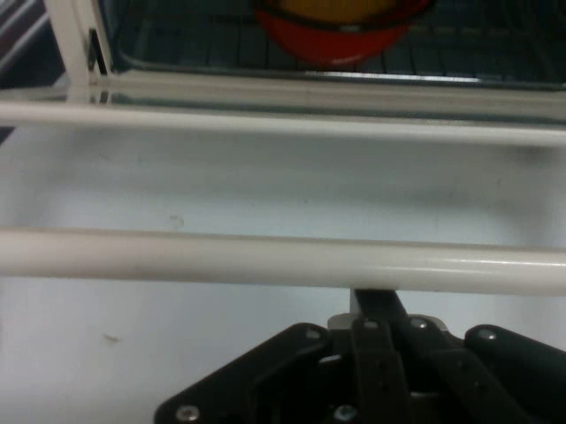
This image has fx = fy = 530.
* **measured depth of pixel 379,223:** 0.388 metres
* **direct distance pixel 379,223–pixel 12,306:** 0.248 metres
* **3D distance between pixel 110,35 and pixel 178,374:** 0.231 metres
* **distance camera to pixel 178,374:** 0.312 metres
* **pixel 26,200 → pixel 364,323 length:** 0.323 metres
* **pixel 364,323 depth:** 0.134 metres
* **pixel 26,200 depth from viewpoint:** 0.383 metres
